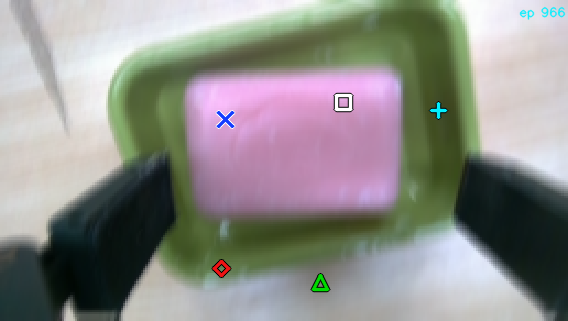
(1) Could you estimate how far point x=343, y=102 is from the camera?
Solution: 9.5cm
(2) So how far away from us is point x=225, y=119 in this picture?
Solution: 9.7cm
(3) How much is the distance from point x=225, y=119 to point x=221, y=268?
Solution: 5.9cm
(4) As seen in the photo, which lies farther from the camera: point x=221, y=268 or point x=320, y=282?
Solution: Point x=320, y=282
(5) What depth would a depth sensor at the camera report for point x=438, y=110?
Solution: 11.2cm
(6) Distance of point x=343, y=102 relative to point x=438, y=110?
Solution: 4.4cm
